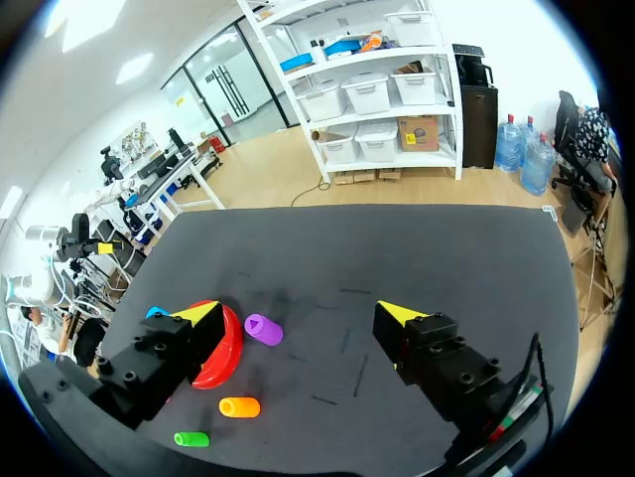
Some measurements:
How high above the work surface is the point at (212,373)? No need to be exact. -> It's 21 millimetres up.
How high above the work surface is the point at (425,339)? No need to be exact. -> Its height is 191 millimetres.
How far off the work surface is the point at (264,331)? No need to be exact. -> It's 43 millimetres up.
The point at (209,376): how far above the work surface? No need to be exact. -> Its height is 21 millimetres.
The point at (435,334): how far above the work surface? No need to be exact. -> It's 190 millimetres up.
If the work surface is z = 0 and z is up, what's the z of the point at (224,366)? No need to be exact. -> It's 20 millimetres up.
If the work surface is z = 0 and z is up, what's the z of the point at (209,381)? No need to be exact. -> It's 20 millimetres up.
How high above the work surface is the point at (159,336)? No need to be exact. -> Its height is 231 millimetres.
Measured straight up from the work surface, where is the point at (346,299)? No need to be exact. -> It's 0 millimetres up.
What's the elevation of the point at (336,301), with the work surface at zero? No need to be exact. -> It's 0 millimetres up.
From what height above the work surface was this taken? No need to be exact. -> It's 275 millimetres up.
